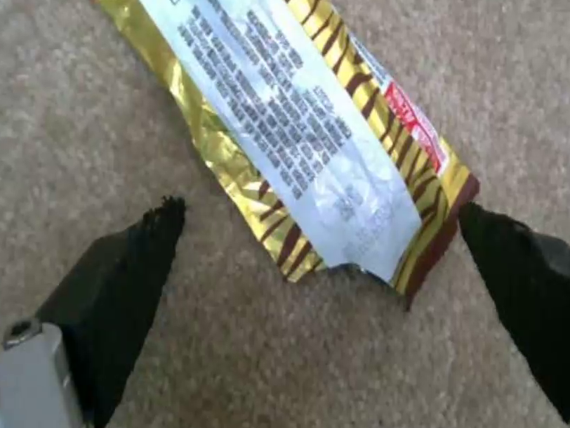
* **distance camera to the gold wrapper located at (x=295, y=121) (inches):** 4.3
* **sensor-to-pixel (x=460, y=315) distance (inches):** 5.0
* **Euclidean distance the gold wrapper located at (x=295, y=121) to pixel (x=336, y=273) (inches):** 1.7
